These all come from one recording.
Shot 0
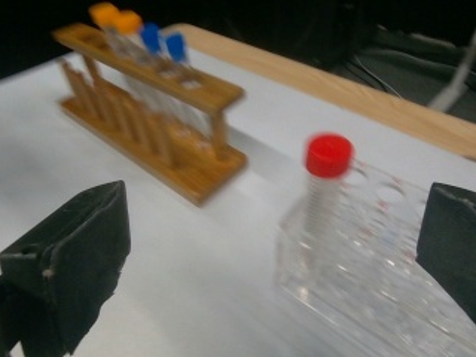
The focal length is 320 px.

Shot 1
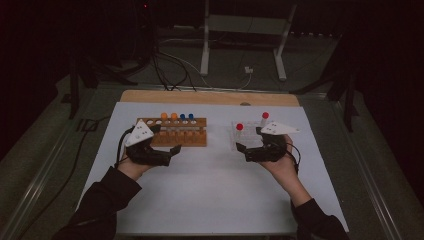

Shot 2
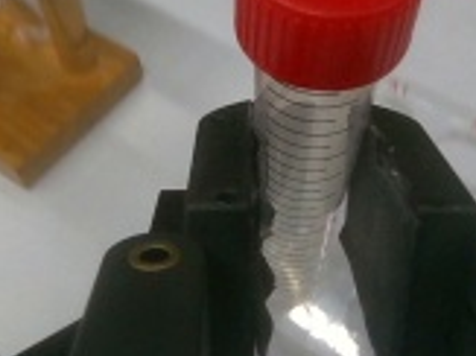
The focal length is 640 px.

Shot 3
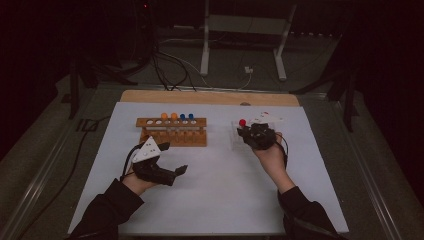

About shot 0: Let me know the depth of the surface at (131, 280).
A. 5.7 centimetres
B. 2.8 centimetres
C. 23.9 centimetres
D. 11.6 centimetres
C.
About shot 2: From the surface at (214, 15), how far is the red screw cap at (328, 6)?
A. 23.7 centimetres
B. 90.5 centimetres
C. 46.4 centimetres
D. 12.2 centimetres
A.
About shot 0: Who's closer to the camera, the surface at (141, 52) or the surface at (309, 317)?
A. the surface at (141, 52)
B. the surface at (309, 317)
B.
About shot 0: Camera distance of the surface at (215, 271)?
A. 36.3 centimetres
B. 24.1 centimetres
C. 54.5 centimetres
B.
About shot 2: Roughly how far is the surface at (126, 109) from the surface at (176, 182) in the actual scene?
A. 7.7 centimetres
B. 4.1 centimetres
B.
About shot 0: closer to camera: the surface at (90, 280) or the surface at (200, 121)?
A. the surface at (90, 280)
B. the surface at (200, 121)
A.
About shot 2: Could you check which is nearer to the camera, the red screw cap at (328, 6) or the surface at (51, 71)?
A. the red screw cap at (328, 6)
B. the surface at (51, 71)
A.
